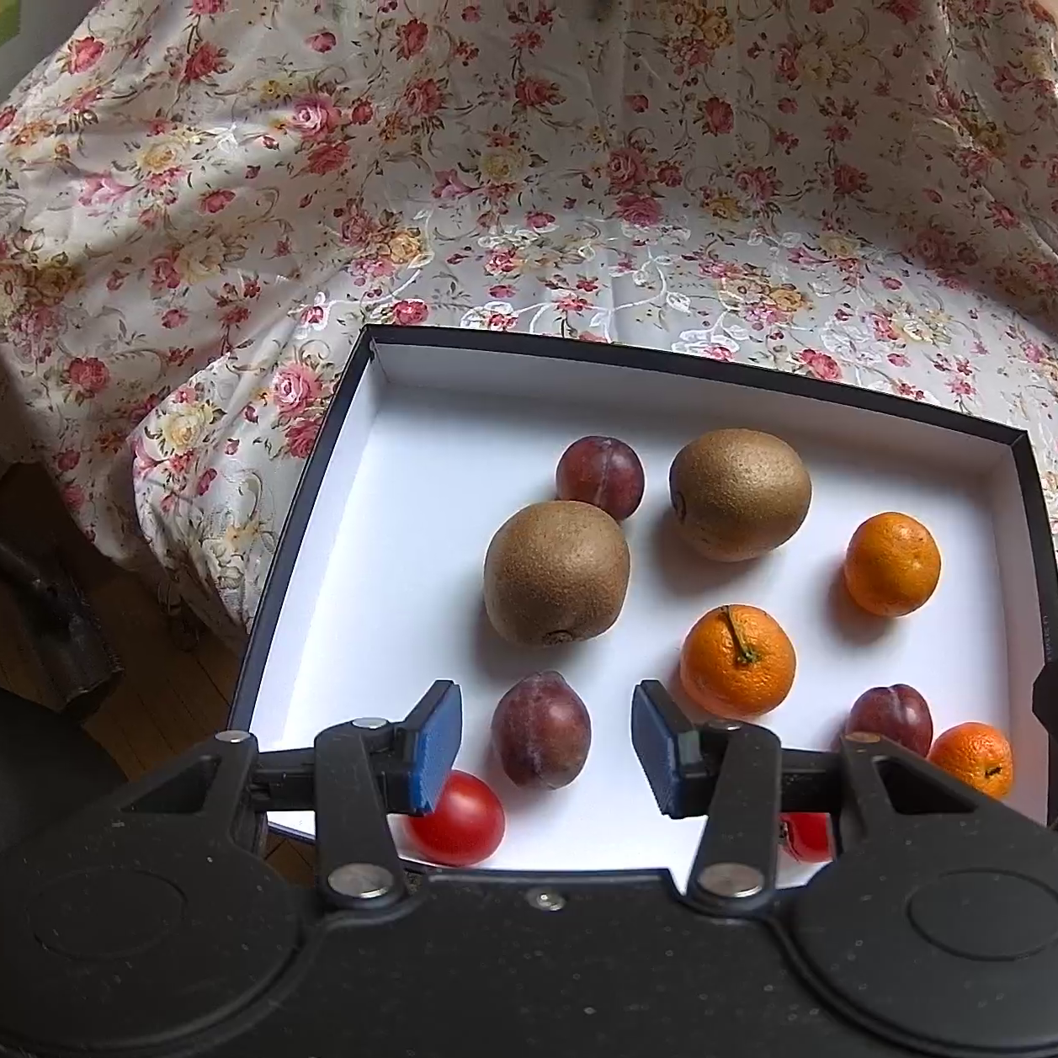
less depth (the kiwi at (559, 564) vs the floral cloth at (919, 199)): kiwi
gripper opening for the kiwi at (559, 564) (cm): 4.9
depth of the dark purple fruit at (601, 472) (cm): 23.2
